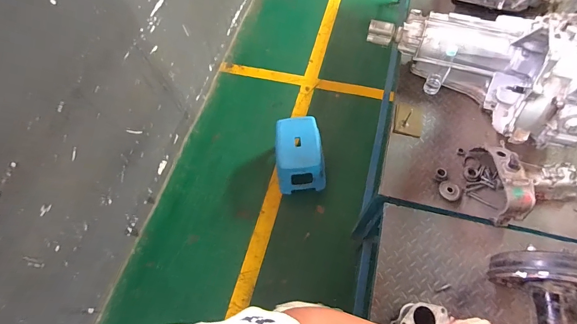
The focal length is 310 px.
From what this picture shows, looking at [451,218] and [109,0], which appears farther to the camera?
[109,0]

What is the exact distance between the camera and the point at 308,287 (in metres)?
1.635

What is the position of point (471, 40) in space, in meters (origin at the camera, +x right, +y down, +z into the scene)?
(0.696, -0.462, 1.128)

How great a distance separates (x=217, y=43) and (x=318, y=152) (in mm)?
1190

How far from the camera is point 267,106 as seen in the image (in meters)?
2.080

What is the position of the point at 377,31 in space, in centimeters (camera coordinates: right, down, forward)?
(36.3, -53.1, 121.9)

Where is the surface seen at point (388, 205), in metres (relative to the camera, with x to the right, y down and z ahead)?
(0.344, 0.150, 1.039)

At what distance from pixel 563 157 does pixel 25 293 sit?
6.861 ft

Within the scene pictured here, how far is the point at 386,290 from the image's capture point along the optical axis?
0.932m

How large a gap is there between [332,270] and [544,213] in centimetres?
100.2

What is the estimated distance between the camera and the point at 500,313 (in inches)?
35.94

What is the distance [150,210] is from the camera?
179.9 centimetres

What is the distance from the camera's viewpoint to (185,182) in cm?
192.5

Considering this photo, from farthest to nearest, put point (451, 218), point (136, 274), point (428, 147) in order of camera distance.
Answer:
point (136, 274)
point (428, 147)
point (451, 218)

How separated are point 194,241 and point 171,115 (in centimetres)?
74.4

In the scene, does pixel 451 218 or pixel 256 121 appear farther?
pixel 256 121

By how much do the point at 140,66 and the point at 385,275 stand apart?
4.587 feet

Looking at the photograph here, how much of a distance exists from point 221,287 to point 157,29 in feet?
4.869

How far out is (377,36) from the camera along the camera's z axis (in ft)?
4.029

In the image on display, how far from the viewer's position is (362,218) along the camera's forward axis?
1467 millimetres

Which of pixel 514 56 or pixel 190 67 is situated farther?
pixel 190 67

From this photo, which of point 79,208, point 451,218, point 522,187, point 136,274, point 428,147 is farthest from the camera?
point 136,274

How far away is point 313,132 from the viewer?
166.5 cm
